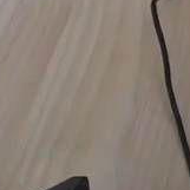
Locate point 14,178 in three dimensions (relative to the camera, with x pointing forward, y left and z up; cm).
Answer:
(14.7, 2.8, -3.1)

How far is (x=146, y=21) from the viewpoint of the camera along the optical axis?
177mm

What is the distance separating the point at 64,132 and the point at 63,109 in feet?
0.034

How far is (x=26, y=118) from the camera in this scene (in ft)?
0.525

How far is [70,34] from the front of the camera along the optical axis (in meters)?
0.179

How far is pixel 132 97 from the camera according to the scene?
0.515 ft

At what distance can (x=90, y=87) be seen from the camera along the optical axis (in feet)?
0.534

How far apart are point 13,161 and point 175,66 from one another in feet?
0.242

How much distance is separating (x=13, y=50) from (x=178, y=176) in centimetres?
9.1

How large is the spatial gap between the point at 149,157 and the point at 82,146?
2.6 cm

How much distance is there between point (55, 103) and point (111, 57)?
3.1cm

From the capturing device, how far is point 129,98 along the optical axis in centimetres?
15.7

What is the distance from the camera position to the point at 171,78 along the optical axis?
0.159 meters

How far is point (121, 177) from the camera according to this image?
5.52 inches

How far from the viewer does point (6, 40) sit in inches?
7.18

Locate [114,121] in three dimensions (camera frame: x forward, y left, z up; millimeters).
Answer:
(153, -8, -10)

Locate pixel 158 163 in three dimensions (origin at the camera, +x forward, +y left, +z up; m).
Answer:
(0.140, -0.023, -0.025)
